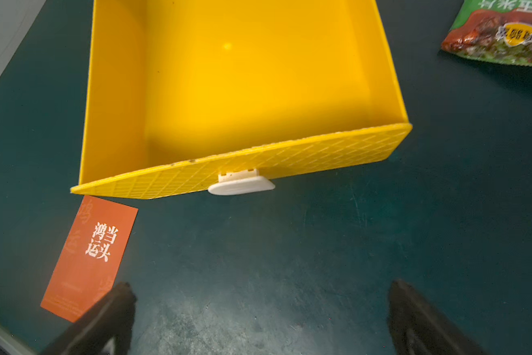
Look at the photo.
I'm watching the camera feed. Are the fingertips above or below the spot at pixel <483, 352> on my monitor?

Above.

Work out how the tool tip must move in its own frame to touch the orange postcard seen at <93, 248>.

0.223 m left, 0.201 m down, 0.215 m forward.

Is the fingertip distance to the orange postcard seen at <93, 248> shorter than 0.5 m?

Yes.

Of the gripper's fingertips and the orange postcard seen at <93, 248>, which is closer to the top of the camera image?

The orange postcard seen at <93, 248>.

